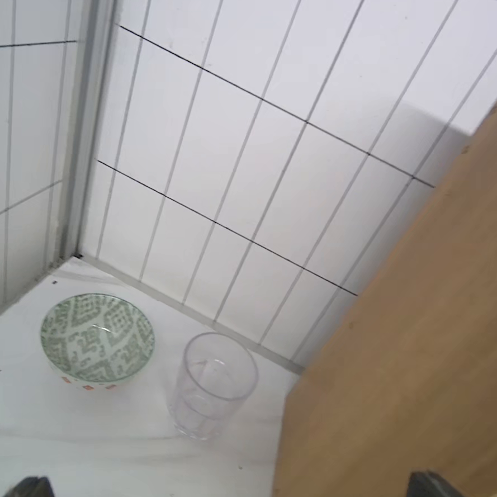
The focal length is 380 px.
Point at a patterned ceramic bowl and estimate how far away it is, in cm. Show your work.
Position in the image: (98, 340)
Edge pixels: (69, 298), (126, 379)
Apparent size = sqrt((126 - 69)**2 + (379 - 298)**2) = 99 px
Actual size ~ 11.1 cm
Distance from the camera = focal length * actual size / apparent size = 380 * 11.1 / 99 = 42.6 cm
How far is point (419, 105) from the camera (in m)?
0.393
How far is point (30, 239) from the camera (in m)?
0.499
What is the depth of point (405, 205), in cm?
44.3
